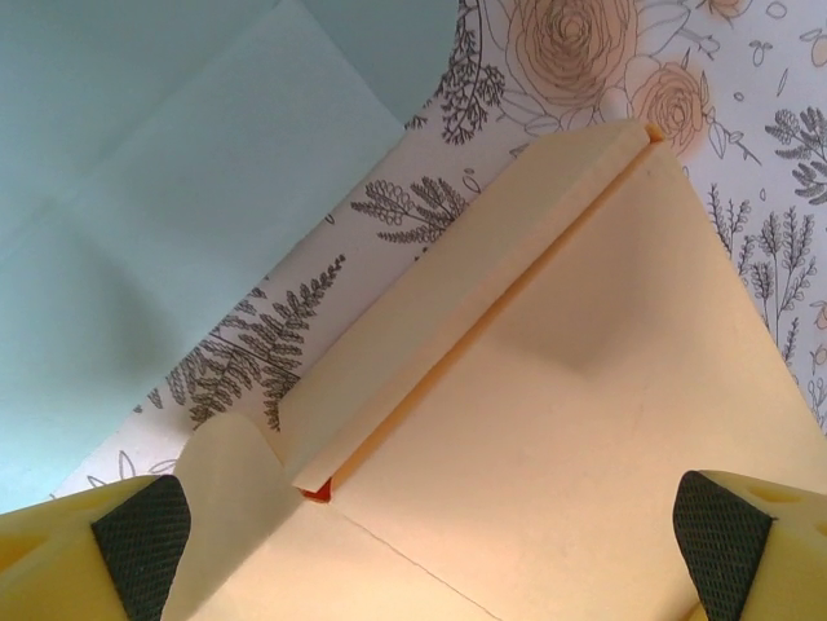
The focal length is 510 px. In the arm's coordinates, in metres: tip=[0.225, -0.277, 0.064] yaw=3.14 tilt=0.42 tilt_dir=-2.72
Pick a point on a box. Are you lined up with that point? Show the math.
Box: pixel (580, 427)
Going straight down, the gripper lands at: (408, 467)
Gap right in the picture ≈ 0.042 m
Gap up in the picture ≈ 0.001 m
Picture right, in the arm's axes = (cos(yaw), sin(yaw)) = (cos(3.14), sin(3.14)) = (-1.000, 0.002)
Picture up, in the arm's axes = (-sin(yaw), cos(yaw)) = (-0.002, -1.000)
Move = gap right * picture right + gap up * picture up = 0.042 * (-1.000, 0.002) + 0.001 * (-0.002, -1.000) = (-0.042, -0.001) m
Goal = tip + move = (0.225, -0.277) + (-0.042, -0.001) = (0.183, -0.278) m
Distance to move = sqrt((-0.042)^2 + (-0.001)^2) = 0.042 m
Lined up (within 0.02 m)? 0.042 >= 0.02, so no
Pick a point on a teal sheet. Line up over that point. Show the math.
Teal sheet: pixel (167, 196)
Going straight down, the gripper lands at: (408, 467)
Gap right in the picture ≈ -0.040 m
Gap up in the picture ≈ 0.054 m
Picture right, in the arm's axes = (cos(yaw), sin(yaw)) = (cos(3.14), sin(3.14)) = (-1.000, 0.002)
Picture up, in the arm's axes = (-sin(yaw), cos(yaw)) = (-0.002, -1.000)
Move = gap right * picture right + gap up * picture up = -0.040 * (-1.000, 0.002) + 0.054 * (-0.002, -1.000) = (0.040, -0.054) m
Goal = tip + move = (0.225, -0.277) + (0.040, -0.054) = (0.265, -0.331) m
Distance to move = sqrt(0.040^2 + (-0.054)^2) = 0.067 m
Lined up to begin with (within 0.02 m)? 0.067 >= 0.02, so no
